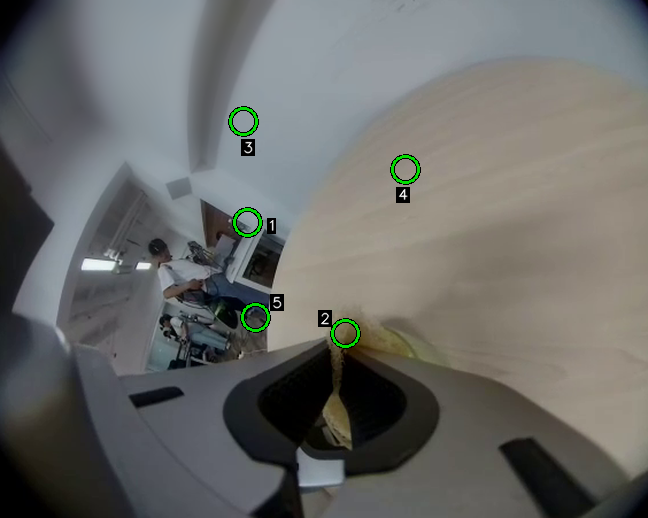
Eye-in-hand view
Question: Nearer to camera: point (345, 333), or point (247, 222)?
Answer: point (345, 333)

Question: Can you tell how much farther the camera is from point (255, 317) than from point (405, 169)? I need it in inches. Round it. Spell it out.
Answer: ninety inches

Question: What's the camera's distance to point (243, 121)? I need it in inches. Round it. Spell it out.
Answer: twenty-nine inches

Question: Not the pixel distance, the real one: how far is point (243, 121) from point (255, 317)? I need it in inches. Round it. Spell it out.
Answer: one hundred inches

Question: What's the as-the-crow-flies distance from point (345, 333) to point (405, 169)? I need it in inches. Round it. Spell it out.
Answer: thirteen inches

